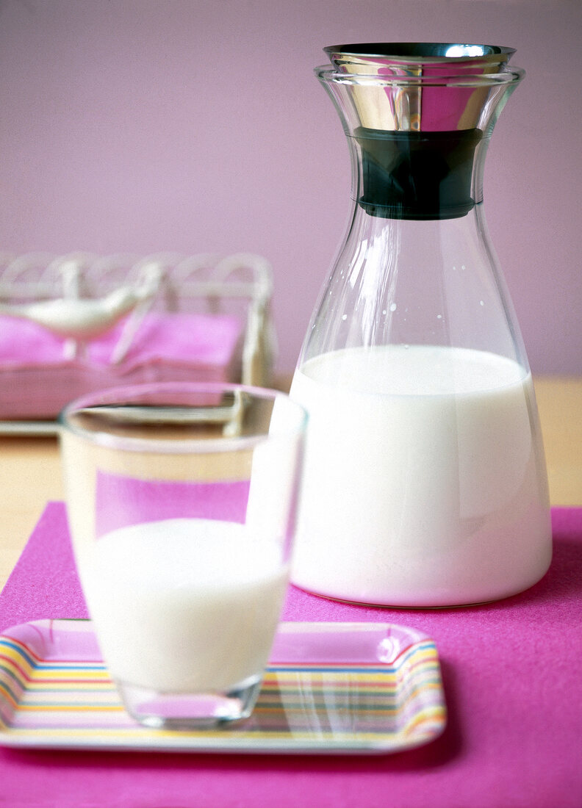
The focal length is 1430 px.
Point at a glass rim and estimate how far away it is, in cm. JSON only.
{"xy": [178, 442], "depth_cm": 46.5}
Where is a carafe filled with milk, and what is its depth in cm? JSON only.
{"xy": [420, 350], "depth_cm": 60.4}
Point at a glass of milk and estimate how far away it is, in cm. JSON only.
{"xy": [184, 538], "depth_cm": 48.7}
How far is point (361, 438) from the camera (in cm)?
58.3
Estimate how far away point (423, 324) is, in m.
0.60
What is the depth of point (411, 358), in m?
0.60
